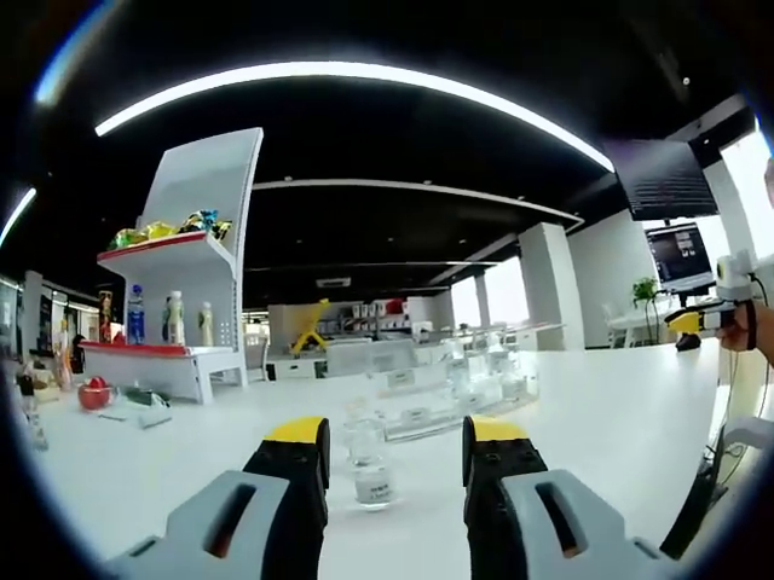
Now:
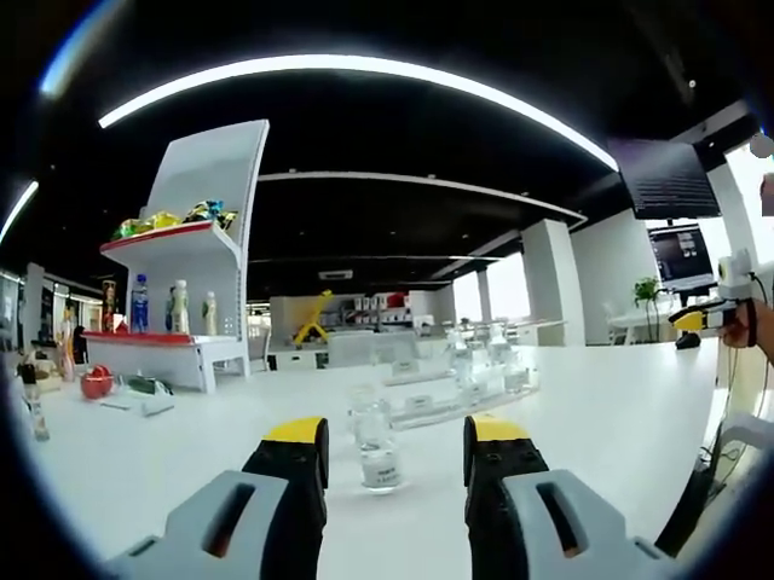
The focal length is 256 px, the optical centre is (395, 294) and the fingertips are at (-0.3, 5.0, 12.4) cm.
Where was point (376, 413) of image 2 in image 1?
[369, 430]
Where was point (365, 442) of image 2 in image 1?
[357, 459]
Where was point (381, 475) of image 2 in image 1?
[374, 492]
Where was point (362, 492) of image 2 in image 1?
[355, 508]
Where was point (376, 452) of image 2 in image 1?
[369, 468]
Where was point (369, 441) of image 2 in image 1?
[361, 459]
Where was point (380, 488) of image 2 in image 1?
[373, 504]
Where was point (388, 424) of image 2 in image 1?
[383, 438]
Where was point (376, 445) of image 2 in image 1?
[368, 462]
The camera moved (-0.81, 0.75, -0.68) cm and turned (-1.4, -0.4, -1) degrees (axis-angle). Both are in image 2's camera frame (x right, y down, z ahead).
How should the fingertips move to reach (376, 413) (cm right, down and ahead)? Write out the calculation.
Same point in image 1: (369, 430)
Lens distortion: small
Corrected for the turn = (369, 430) rotated by (1.4, 0.4, 1) degrees = (369, 422)
Parallax in y = 422 - 413 = 9 px, too small to triangulate
Depth by eye ≈ 22.2 cm
Right of the camera ≈ -1.7 cm
Down from the camera ≈ 11.2 cm
Offset = (right, down, depth) - fingertips = (-1.7, 11.2, 22.2) - (-0.3, 5.0, 12.4) = (-1.4, 6.2, 9.8) cm
Between the fingers? no
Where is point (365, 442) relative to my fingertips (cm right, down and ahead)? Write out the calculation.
Same point in image 1: (357, 459)
Lens distortion: too large to triangulate
Depth by eye ≈ 21.5 cm
Right of the camera ≈ -2.8 cm
Down from the camera ≈ 14.3 cm
Offset = (right, down, depth) - fingertips = (-2.8, 14.3, 21.5) - (-0.3, 5.0, 12.4) = (-2.5, 9.3, 9.1) cm
Between the fingers? no
